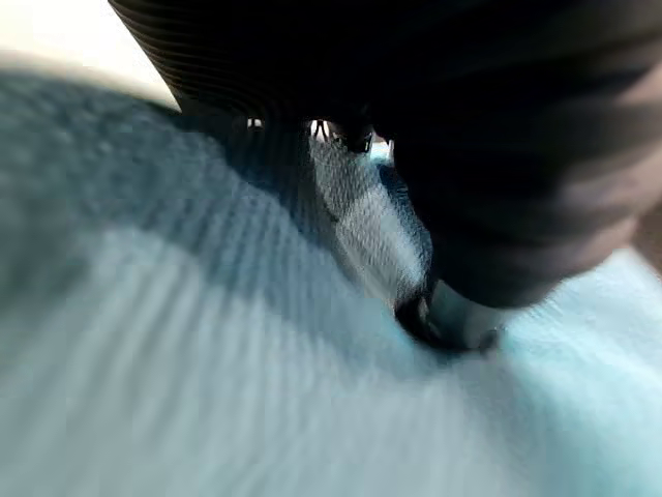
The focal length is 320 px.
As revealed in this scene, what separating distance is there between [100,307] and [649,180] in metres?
0.18

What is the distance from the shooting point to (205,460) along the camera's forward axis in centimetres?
10.2

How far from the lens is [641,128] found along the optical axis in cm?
8.6

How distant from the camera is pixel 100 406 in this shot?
94mm

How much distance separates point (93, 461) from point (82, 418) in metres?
0.01

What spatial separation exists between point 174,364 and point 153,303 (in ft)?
0.07

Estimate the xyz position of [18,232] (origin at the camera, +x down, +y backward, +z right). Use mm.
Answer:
(-11, -101, -100)

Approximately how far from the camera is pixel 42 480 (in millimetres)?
81

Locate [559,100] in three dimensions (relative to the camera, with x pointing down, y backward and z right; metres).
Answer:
(-0.042, -0.083, 0.056)

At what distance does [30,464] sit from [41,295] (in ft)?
0.15

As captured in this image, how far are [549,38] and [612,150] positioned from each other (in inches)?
1.46

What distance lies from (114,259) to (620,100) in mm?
157

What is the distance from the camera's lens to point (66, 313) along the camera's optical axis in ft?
0.33

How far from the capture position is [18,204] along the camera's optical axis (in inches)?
4.11

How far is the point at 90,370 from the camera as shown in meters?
0.10

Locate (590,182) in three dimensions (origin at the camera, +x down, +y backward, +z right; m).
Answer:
(-0.025, -0.098, 0.076)

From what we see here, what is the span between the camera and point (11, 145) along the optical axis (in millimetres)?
111

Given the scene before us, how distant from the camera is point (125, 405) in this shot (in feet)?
0.32
